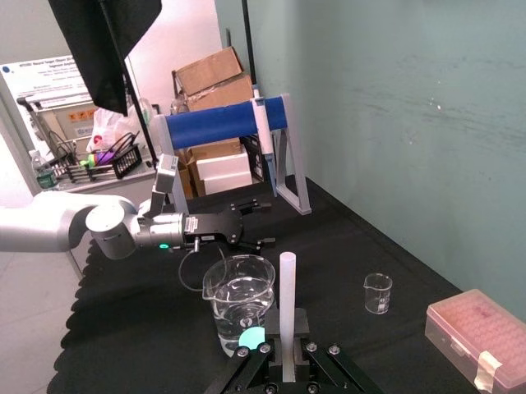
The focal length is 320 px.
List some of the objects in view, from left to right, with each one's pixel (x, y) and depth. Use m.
plastic water bottle: [43, 172]; 1.290 m
black umbrella: [99, 34]; 1.098 m
white plastic bag: [109, 126]; 1.428 m
black wire basket: [128, 159]; 1.409 m
cardboard box: [185, 176]; 2.330 m
blue cylinder roll: [186, 130]; 0.656 m
cardboard box: [199, 75]; 1.806 m
white box: [213, 167]; 1.919 m
white box: [221, 183]; 1.934 m
cardboard box: [237, 89]; 1.820 m
small glass beaker: [239, 290]; 0.445 m
small glass beaker: [377, 286]; 0.503 m
pink plastic box: [486, 342]; 0.370 m

